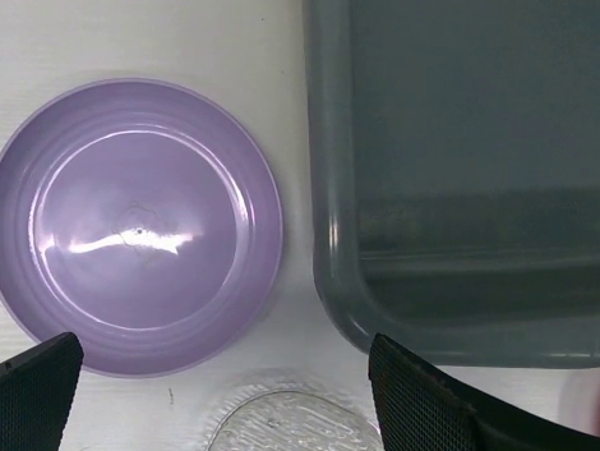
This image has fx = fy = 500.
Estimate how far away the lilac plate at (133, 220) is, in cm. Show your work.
Actual span ≈ 20.4 cm
Edges: (2, 152), (266, 300)
Span in the image = √((266 - 2)² + (300 - 152)²) = 303 px
Depth = focal length × actual span / span in the image = 500 × 20.4 / 303 = 33.7 cm
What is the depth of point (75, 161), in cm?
34.8
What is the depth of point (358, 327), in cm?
22.7
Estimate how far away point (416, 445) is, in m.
0.108
